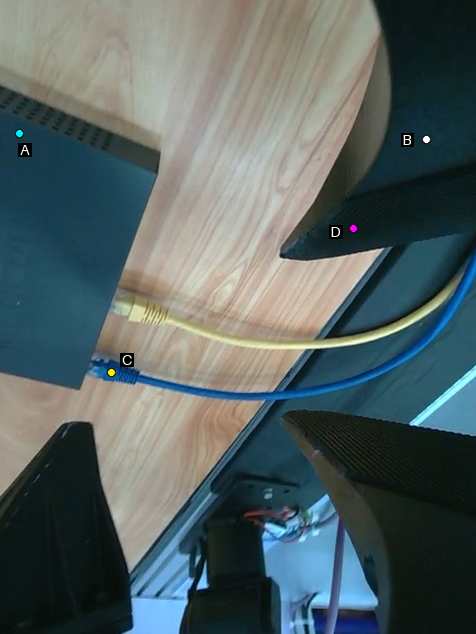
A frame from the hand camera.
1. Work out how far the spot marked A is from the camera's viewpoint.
169 millimeters
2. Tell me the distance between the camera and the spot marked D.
110 millimeters
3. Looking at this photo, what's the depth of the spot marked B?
61 millimeters
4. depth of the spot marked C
280 millimeters
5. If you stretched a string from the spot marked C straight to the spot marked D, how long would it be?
212 millimeters
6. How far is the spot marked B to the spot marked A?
164 millimeters
